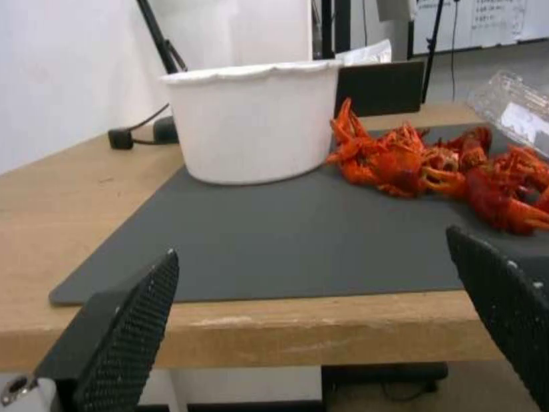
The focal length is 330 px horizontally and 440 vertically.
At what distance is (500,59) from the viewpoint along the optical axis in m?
2.44

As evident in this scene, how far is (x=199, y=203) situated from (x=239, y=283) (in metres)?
0.14

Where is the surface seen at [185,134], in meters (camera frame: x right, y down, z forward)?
(-0.098, -0.059, 0.363)

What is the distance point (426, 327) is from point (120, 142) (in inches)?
22.65

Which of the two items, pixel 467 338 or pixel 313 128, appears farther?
pixel 313 128

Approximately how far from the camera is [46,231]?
31.2cm

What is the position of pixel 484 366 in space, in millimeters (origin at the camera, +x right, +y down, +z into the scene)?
(790, 453, 1179)

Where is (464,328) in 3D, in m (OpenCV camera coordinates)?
(0.097, 0.047, 0.161)

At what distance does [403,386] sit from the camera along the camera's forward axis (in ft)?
3.72

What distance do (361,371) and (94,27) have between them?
44.36 inches

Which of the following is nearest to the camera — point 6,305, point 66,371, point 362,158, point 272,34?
point 66,371

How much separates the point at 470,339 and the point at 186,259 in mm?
181

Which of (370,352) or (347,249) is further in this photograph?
(347,249)

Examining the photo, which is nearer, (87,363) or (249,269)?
(87,363)

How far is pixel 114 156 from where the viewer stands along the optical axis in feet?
1.86

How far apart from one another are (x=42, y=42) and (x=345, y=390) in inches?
46.32

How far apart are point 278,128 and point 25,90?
80.7cm

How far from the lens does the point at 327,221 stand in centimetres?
26.4

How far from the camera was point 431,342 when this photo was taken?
0.17 meters

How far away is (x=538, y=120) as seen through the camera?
1.137 ft

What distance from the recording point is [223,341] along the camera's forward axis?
0.583 feet

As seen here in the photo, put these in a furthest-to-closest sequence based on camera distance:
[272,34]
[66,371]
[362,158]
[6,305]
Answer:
[272,34] → [362,158] → [6,305] → [66,371]

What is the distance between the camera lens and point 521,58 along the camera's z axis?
7.925ft
